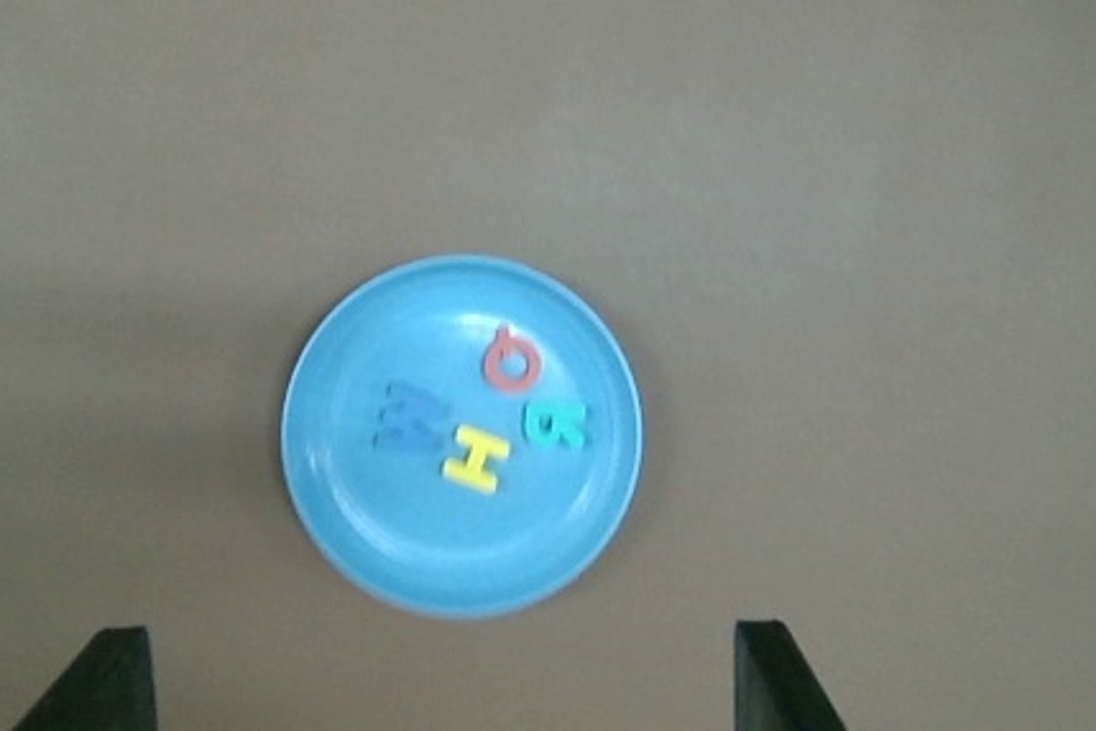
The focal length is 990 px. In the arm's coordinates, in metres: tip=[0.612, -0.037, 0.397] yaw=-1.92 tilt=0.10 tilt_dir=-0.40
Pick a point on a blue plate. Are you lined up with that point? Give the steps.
Blue plate: pixel (463, 407)
Where the gripper would land: (482, 375)
Error right in the image ≈ -0.011 m
Error up in the image ≈ -0.019 m
Image right, in the arm's axes = (cos(yaw), sin(yaw)) = (cos(-1.92), sin(-1.92)) = (-0.342, -0.940)
Image up, in the arm's axes = (-sin(yaw), cos(yaw)) = (0.940, -0.342)
Move = error right × image right + error up × image up = -0.011 × (-0.342, -0.940) + (-0.019) × (0.940, -0.342) = (-0.014, 0.017) m
Target = tip + move = (0.612, -0.037) + (-0.014, 0.017) = (0.598, -0.020) m
Distance to move = √((-0.014)² + 0.017²) = 0.022 m
Lined up (within 0.02 m)? 0.022 ≥ 0.02, so no
